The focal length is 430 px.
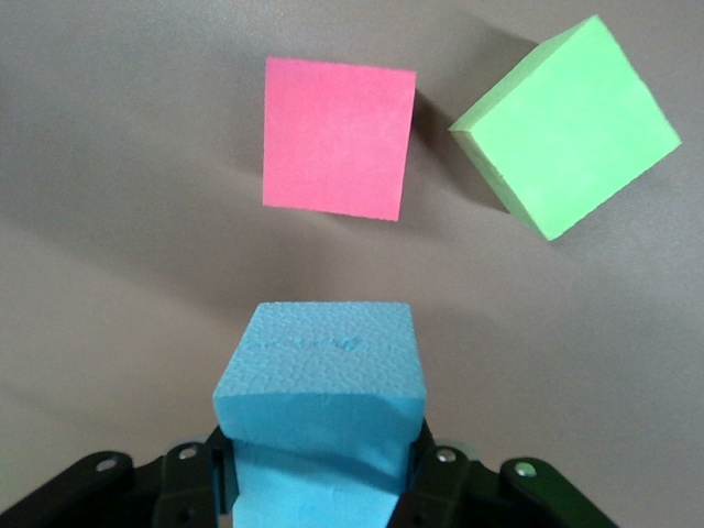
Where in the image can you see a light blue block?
(319,407)

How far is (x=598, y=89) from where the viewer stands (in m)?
0.160

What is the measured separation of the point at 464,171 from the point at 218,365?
19.7cm

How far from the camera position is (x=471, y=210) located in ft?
0.777

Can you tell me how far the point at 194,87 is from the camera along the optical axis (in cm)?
22.9

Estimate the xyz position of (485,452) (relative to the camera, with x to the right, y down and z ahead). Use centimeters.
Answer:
(8.8, 12.4, 28.6)

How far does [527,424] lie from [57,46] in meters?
0.354

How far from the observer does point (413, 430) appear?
0.121 m

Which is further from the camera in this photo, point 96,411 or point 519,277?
point 96,411

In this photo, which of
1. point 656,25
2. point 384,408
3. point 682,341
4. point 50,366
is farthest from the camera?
point 50,366

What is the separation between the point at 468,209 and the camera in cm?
23.7

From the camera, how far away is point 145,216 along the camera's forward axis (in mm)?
254

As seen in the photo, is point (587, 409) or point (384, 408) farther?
point (587, 409)

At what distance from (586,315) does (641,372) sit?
0.053 m

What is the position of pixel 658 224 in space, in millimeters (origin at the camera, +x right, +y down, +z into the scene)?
(165, -24, 230)

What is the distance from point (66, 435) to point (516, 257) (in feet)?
1.116

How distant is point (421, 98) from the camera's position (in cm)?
22.1

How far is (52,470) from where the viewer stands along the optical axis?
12.85 inches
